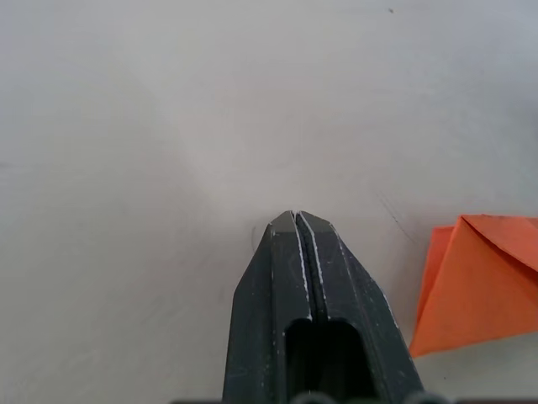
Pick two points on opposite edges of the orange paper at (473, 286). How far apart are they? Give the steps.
Physical size ≈ 3.8 cm
Endpoints: (473, 215), (473, 342)
Size in pixels = 342 - 215 = 127 px
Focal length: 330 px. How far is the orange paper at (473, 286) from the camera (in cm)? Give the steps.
Depth = focal length × physical size / size in pixels = 330 × 3.8 / 127 = 9.9 cm
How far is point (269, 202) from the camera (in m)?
0.113
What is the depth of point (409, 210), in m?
0.118
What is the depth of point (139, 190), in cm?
10.8
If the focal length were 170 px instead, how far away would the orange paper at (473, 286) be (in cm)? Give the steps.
Depth = focal length × physical size / size in pixels = 170 × 3.8 / 127 = 5.1 cm
